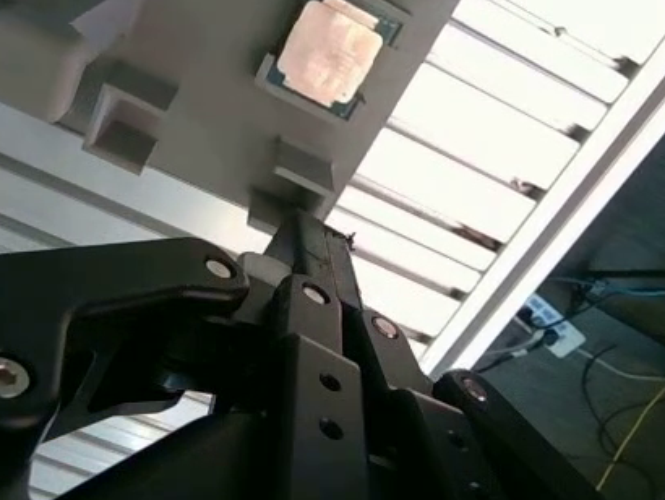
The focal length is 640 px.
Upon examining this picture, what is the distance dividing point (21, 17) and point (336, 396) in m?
0.170

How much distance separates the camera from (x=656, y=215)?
4.421 feet

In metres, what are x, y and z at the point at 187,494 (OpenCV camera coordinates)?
(-0.016, 0.028, 0.070)

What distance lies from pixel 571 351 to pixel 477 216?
120.4 centimetres

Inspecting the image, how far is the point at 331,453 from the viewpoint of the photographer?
78 millimetres

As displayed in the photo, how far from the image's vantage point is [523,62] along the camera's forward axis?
0.355 m

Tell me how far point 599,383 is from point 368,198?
53.81 inches

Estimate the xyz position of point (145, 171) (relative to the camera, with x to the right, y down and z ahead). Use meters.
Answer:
(-0.110, -0.046, 0.370)

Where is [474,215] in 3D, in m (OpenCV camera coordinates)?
(0.084, -0.021, 0.397)

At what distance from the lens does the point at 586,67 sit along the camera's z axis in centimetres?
35.8

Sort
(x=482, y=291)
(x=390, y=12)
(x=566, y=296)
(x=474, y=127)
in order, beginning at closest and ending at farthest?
(x=390, y=12)
(x=474, y=127)
(x=482, y=291)
(x=566, y=296)

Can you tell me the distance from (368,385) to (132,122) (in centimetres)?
27.9

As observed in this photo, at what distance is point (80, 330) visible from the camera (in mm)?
86

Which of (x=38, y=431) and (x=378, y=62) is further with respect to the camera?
(x=378, y=62)

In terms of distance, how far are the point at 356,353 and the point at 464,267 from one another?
0.304m

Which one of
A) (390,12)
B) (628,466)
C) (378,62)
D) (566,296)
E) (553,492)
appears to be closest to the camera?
(553,492)

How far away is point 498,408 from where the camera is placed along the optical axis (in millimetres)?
118

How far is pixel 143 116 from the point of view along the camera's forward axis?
34.6 cm

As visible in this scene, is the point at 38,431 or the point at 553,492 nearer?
the point at 38,431

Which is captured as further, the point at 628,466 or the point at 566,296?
the point at 628,466

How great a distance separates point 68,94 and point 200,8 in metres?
0.137

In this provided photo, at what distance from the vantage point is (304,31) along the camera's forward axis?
31.8cm

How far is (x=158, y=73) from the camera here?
33.7 cm
